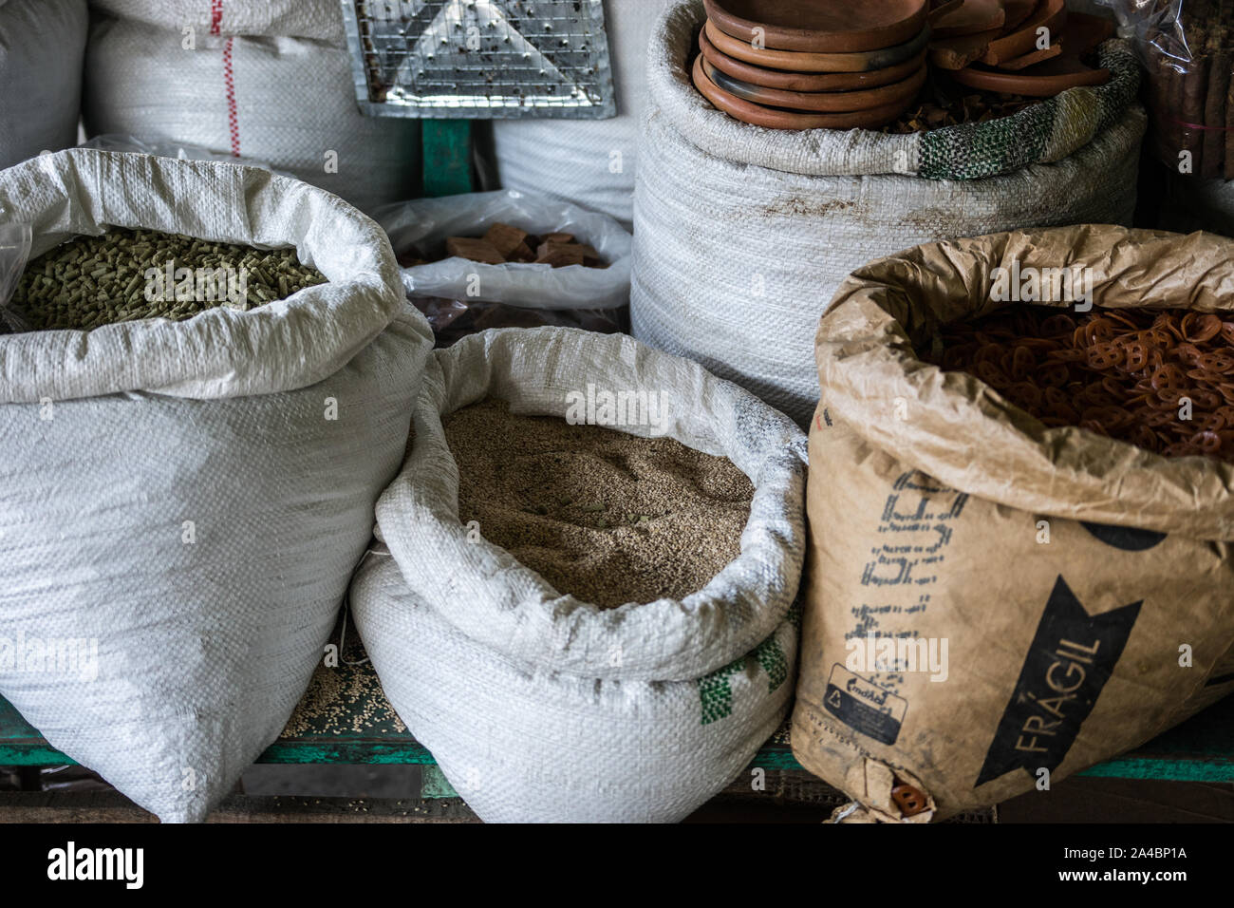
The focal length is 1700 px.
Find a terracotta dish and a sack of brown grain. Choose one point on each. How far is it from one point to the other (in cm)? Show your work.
Terracotta dish: pixel (815, 58), depth ≈ 170.1 cm
Sack of brown grain: pixel (566, 653), depth ≈ 149.0 cm
Difference across the image ≈ 62.0 cm
Depth difference = 170.1 - 149.0 = 21.1 cm
Distance = sqrt(difference across the image^2 + depth difference^2) = sqrt(62.0^2 + 21.1^2) = 65.5 cm
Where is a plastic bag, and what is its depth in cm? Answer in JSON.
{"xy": [514, 274], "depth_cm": 204.9}
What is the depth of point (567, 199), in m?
2.292
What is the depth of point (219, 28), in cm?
209.3
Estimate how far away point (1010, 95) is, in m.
1.819
